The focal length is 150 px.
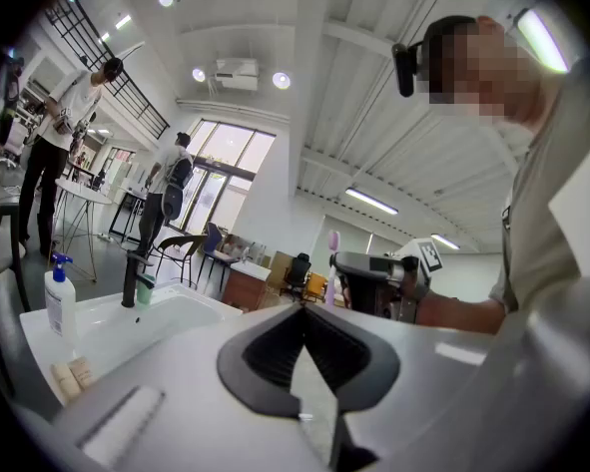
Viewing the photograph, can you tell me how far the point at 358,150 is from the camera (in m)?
2.070

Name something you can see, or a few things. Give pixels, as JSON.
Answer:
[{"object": "sink counter", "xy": [107, 328]}, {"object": "toothbrush", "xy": [332, 246]}]

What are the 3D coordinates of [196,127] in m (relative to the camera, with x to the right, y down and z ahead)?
(-3.883, -4.212, 4.523)

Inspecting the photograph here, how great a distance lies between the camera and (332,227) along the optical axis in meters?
4.545

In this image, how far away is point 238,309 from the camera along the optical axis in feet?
2.360

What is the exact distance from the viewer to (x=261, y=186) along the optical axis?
4364 millimetres

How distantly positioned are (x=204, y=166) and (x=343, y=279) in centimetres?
579.7

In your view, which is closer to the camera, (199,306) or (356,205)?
(199,306)

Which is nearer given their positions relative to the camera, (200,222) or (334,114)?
(334,114)

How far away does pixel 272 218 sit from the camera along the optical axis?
4.329 m

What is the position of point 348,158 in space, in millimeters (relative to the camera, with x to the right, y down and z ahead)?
(930, -1352, 2353)

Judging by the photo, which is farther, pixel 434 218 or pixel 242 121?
pixel 242 121

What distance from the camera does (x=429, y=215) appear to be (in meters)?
2.650

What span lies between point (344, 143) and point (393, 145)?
2.367 ft

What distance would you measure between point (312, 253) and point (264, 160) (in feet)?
10.828

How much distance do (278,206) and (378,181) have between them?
2.780 metres

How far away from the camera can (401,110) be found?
1147mm

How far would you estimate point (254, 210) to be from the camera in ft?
14.081
